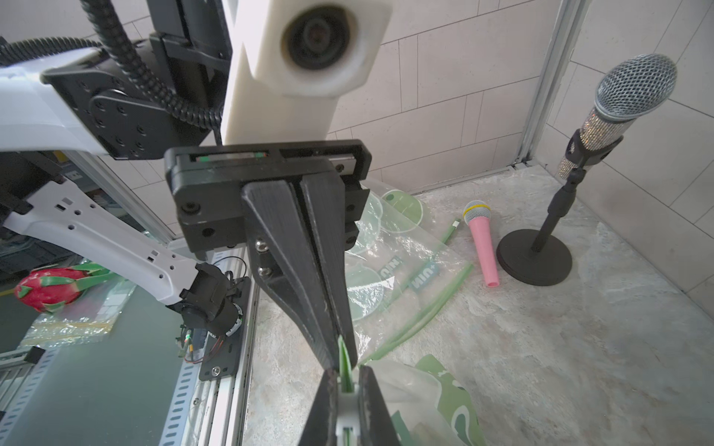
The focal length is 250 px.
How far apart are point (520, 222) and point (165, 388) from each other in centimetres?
77.4

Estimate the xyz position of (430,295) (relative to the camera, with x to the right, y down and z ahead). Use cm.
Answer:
(15.9, 10.4, 47.3)

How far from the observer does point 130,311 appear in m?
0.61

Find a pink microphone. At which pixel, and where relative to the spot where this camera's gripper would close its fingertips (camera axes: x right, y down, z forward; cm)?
(480, 238), offset (26.2, -4.6, 39.2)

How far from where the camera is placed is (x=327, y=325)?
0.10 m

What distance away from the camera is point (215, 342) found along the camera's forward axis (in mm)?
494

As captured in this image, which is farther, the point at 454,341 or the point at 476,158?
the point at 476,158

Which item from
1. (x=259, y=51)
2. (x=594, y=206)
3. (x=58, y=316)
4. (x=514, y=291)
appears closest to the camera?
(x=259, y=51)

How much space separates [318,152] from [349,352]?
3.65 inches

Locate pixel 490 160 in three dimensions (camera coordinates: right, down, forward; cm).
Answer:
(41.1, -20.1, 70.8)

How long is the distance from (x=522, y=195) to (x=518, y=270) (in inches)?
8.43

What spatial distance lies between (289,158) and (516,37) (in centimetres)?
63.9

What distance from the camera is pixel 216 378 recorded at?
45.4 centimetres

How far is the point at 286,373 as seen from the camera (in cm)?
44.2

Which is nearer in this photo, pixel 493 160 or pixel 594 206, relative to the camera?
pixel 594 206

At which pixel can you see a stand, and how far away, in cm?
(535, 258), 45.8 cm

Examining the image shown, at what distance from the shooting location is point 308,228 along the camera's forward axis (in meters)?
0.11

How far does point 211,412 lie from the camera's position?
0.43 m

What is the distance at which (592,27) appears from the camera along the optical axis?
1.467 feet
